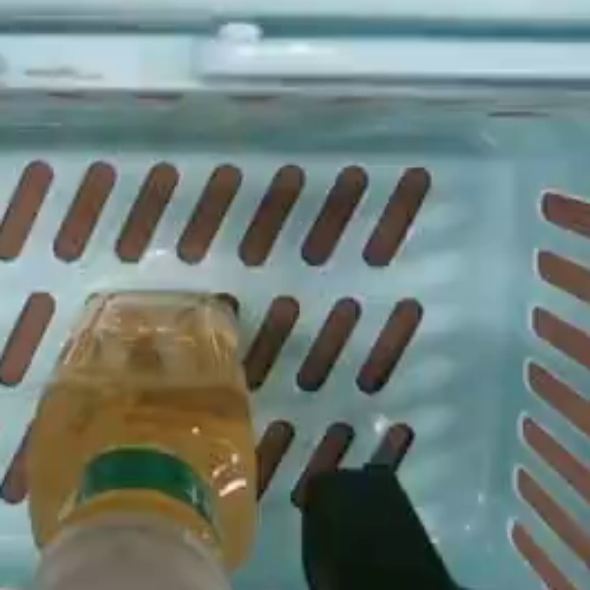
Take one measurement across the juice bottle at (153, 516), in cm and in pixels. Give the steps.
Physical size ≈ 5.6 cm
Opposite edges: (32, 513), (256, 519)
Apparent size = sqrt((256 - 32)^2 + (519 - 513)^2) = 224 px
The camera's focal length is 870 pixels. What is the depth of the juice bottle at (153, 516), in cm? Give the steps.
Distance = focal length * physical size / apparent size = 870 * 5.6 / 224 = 21.8 cm
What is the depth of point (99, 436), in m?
0.207
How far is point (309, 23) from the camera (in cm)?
12.1
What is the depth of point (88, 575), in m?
0.160
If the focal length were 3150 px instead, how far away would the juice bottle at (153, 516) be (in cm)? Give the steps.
Distance = focal length * physical size / apparent size = 3150 * 5.6 / 224 = 78.8 cm
